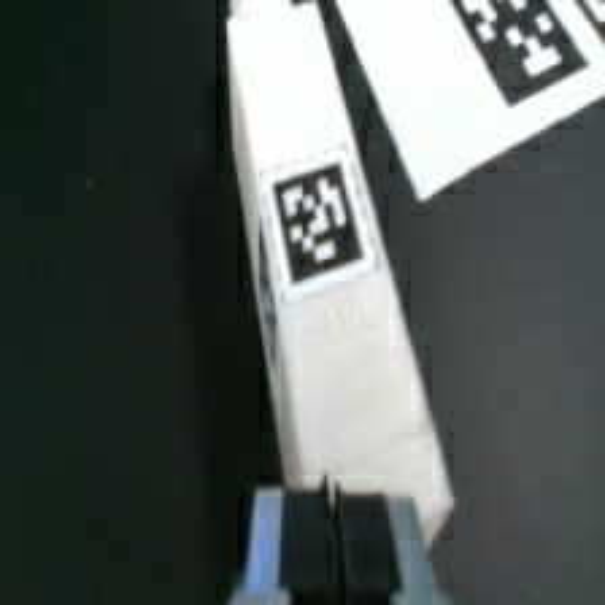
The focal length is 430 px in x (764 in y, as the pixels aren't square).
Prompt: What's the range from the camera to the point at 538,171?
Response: 0.168 metres

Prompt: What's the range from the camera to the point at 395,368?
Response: 0.102 metres

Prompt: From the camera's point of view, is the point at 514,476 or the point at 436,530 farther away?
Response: the point at 514,476

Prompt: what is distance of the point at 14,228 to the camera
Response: 0.144 metres

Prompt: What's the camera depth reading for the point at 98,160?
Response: 0.156 metres

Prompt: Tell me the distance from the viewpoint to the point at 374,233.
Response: 0.114 metres

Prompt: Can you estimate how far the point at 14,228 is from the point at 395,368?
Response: 0.129 metres

